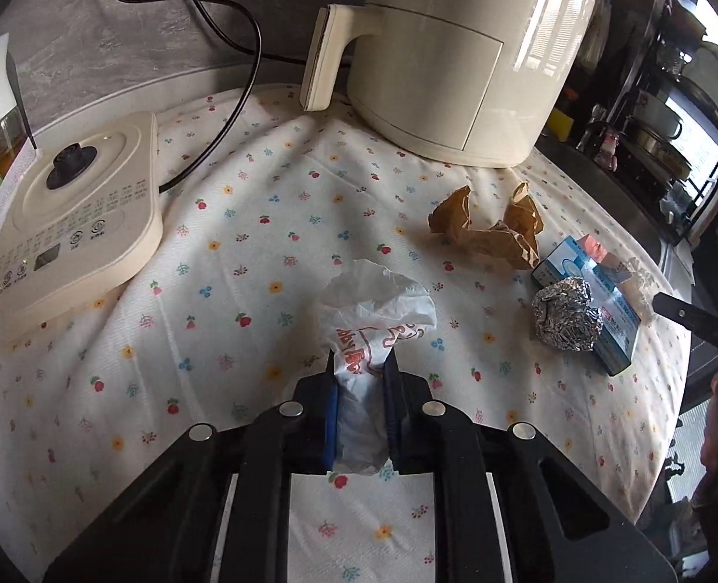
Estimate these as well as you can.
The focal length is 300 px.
Operator: i need the depth for the crumpled brown paper located at (490, 233)
Give it in centimeters. Number only.
Robot: 16.9
Operator: Say whether the blue medicine box located at (606, 317) is located less than 8 centimetres from the camera that shot this. True or false?
Robot: False.
Operator: Out of the surface at (327, 469) and the foil ball located at (567, 315), which is closer in?
Robot: surface at (327, 469)
Operator: The cream air fryer located at (461, 62) closer than 30 centimetres to the lens? True or false?
Robot: True.
Operator: Given the surface at (317, 221) and the white plastic bag located at (377, 317), return the one farther from the camera.
Robot: surface at (317, 221)
Operator: How much further away from here is the flowered cloth located at (244, 269) than the surface at (520, 432)? Give it in centimeters. Number only.
Robot: 9.1
Operator: Compute the depth of the surface at (158, 299) in camera coordinates. Give it in centimeters. Number only.
Robot: 13.3
Operator: From where the camera is, is the surface at (232, 129) the more distant one compared to the surface at (144, 196)? True or false?
Robot: True.
